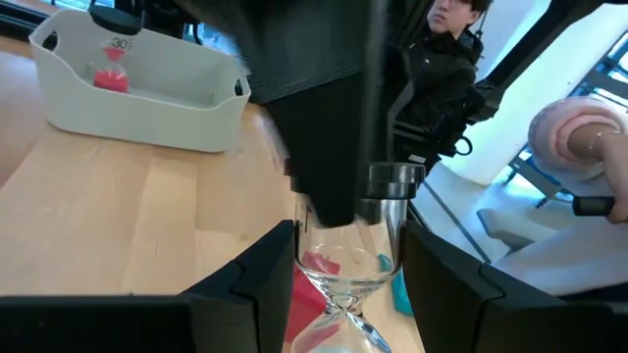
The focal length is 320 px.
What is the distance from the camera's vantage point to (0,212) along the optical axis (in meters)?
0.225

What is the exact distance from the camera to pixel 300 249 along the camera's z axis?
0.326 feet

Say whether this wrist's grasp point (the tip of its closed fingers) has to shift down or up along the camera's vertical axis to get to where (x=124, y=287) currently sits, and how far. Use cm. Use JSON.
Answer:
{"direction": "down", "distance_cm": 5.6}

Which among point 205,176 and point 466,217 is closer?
point 205,176

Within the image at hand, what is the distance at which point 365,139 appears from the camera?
0.254 feet

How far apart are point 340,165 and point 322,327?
55 mm

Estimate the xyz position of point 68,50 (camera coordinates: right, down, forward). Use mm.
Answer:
(-262, -136, 331)

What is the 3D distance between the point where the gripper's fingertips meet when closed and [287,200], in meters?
0.263

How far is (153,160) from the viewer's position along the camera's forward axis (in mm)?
331

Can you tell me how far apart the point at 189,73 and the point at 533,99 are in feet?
10.462

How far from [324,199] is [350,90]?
1.10 inches

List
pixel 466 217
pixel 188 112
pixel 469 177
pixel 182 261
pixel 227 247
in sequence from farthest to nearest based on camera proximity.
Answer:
1. pixel 469 177
2. pixel 466 217
3. pixel 188 112
4. pixel 227 247
5. pixel 182 261

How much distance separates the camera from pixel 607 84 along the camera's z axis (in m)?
2.684

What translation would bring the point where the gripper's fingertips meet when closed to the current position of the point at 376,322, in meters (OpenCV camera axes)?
(0.043, 0.108, 0.172)

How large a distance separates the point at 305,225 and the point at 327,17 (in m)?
0.057

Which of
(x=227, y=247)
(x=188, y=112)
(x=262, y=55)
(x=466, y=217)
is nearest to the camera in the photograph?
(x=262, y=55)

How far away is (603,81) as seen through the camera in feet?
8.860

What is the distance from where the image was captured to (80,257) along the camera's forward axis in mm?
221

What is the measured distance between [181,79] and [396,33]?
35.5 centimetres

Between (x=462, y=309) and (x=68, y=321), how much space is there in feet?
0.219

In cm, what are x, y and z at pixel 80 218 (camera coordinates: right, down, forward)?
(-18.4, 3.0, 24.5)

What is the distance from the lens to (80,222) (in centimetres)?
24.3

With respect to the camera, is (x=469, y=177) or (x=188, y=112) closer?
(x=188, y=112)

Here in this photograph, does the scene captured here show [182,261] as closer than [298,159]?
No

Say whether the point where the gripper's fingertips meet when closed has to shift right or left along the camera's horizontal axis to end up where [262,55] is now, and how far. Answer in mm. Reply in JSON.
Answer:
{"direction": "left", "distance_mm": 24}

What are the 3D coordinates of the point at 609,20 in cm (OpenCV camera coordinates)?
(221.0, -120.4, 238.2)

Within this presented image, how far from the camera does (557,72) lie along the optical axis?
2620 millimetres
